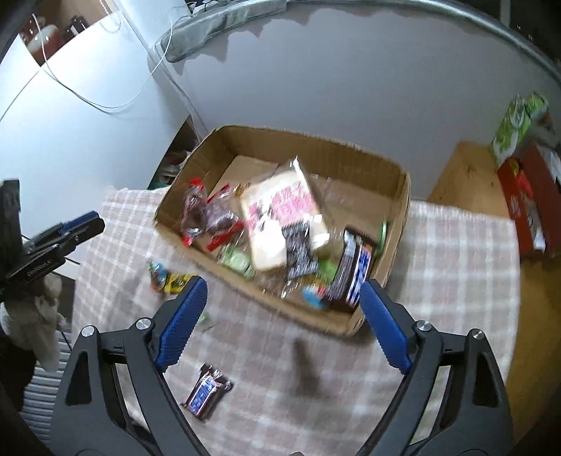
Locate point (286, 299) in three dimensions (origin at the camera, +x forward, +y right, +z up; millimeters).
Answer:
(215, 5, -80)

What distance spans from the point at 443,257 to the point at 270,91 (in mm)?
603

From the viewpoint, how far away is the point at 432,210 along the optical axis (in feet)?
0.712

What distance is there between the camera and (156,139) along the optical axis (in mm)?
574

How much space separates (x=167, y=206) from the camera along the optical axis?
24.9 centimetres

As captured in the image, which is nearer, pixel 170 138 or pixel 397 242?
pixel 397 242

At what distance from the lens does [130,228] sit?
329 millimetres

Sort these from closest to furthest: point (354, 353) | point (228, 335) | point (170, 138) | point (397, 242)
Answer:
point (397, 242) → point (354, 353) → point (228, 335) → point (170, 138)

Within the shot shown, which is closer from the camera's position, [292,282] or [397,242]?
[397,242]

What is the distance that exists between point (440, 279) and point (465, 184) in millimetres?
520

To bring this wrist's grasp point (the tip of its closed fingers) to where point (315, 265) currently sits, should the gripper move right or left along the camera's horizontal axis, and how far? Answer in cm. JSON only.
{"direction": "right", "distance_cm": 2.7}

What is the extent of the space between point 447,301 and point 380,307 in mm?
169

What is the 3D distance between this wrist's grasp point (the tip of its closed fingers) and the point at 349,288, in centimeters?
8.4

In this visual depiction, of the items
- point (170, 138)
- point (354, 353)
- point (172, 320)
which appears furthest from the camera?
point (170, 138)

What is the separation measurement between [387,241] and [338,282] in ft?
0.216

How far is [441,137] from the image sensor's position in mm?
524

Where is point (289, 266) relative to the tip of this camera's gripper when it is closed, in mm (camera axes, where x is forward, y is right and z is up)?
(57, 5, -2)

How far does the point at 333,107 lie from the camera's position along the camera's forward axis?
1.862ft

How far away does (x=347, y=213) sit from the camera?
0.238 m

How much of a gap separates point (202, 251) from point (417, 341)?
0.788 ft

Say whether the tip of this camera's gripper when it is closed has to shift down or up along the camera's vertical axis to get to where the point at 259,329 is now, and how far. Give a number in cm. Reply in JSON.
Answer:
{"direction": "down", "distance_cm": 8.0}

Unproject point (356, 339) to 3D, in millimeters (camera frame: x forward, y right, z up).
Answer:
(186, 76, -119)

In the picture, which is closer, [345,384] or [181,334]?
[181,334]

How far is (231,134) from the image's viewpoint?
28.2cm

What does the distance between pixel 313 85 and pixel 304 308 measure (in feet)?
1.841

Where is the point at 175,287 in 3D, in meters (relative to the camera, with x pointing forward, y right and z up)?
(0.250, -0.140, -0.087)

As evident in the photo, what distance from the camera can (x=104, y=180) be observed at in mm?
414
